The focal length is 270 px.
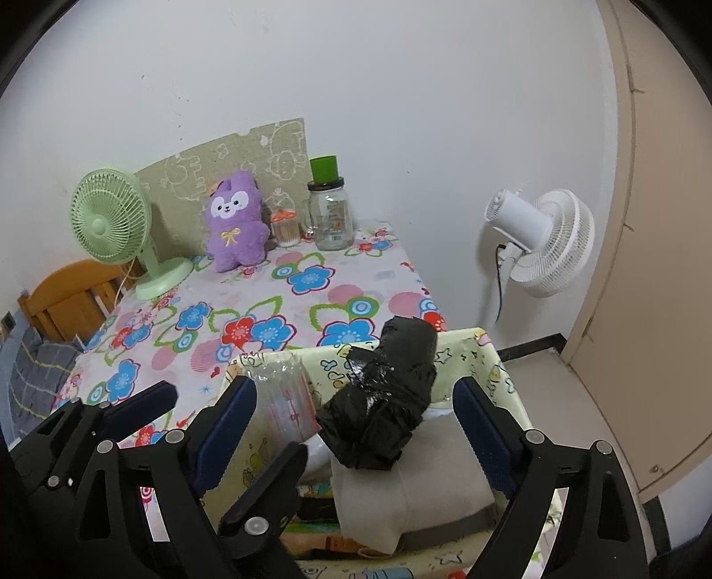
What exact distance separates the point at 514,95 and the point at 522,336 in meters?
0.970

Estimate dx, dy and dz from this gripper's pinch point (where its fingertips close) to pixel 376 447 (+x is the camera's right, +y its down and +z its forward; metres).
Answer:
(0.010, 0.036, -0.003)

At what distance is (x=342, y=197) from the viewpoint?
494 millimetres

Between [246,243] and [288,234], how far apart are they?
0.335 feet

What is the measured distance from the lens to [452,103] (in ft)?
1.634

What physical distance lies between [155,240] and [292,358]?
0.698 metres

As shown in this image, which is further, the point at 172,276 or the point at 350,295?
the point at 172,276

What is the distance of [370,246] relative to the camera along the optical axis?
0.549 m

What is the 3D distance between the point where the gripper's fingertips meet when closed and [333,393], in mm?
89

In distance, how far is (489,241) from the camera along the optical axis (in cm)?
73.0

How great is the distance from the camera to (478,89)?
47.1 centimetres

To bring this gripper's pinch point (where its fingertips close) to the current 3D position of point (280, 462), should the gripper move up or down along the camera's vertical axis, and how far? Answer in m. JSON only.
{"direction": "down", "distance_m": 0.021}

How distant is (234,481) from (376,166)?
2.111 feet

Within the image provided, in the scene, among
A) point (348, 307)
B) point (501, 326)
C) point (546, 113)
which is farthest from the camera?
point (501, 326)

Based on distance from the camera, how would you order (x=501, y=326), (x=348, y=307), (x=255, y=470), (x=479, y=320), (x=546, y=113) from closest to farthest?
(x=255, y=470) < (x=348, y=307) < (x=546, y=113) < (x=479, y=320) < (x=501, y=326)

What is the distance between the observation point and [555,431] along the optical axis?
806 millimetres

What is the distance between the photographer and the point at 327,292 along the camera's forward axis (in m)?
0.430

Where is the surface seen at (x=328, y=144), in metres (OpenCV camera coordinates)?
(-0.058, -0.367, 0.547)

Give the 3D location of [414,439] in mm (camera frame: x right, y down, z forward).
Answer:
(37, 82, 151)

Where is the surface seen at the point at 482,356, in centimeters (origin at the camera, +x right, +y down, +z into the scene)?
(9.2, 3.7, 18.0)

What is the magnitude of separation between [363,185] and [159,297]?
54.1 cm

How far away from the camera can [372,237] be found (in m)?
0.584

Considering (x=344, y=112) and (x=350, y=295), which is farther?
(x=344, y=112)

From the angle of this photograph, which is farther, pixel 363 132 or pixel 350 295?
pixel 363 132

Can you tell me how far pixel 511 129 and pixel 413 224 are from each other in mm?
401

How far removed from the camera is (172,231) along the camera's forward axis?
0.607 meters

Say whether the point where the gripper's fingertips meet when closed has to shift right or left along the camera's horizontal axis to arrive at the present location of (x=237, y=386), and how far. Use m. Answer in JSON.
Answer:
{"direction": "left", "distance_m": 0.047}
